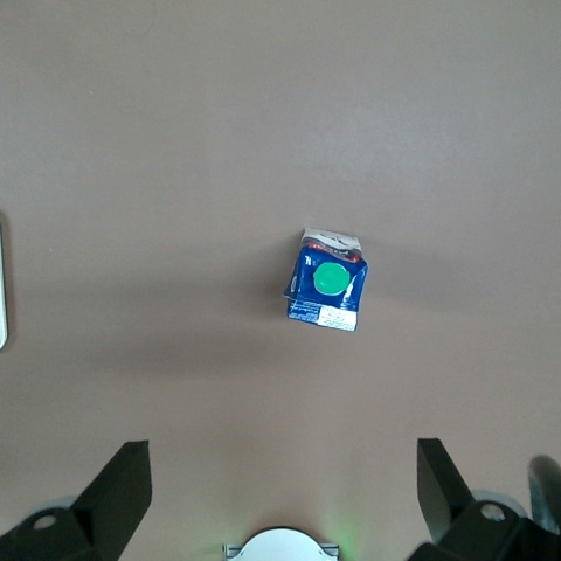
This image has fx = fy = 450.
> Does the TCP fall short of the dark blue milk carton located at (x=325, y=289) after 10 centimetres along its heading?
Yes.
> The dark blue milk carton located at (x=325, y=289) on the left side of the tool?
No.
